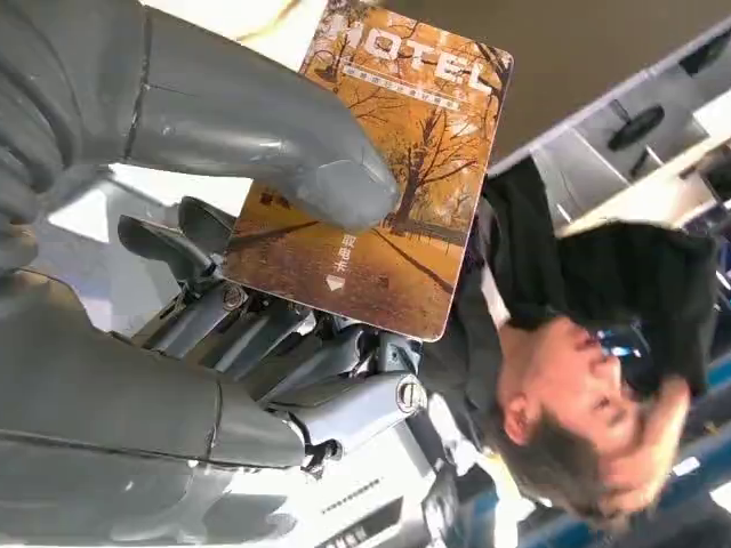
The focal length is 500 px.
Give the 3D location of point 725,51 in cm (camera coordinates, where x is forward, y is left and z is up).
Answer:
(247.6, -185.6, 114.5)

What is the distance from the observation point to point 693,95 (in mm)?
2541

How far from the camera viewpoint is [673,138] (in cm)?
261.0

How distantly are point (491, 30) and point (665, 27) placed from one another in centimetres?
13.0

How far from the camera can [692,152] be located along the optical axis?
2576 mm

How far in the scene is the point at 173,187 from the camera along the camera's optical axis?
582 millimetres

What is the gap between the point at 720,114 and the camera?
8.130 feet

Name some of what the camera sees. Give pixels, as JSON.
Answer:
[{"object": "card", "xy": [426, 171]}]

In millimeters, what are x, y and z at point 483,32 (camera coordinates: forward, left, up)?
(412, -100, 203)

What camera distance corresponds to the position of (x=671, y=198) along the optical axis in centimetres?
302.4

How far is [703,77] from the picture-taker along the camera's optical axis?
2.522 m

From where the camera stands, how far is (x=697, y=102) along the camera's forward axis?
2.537 meters
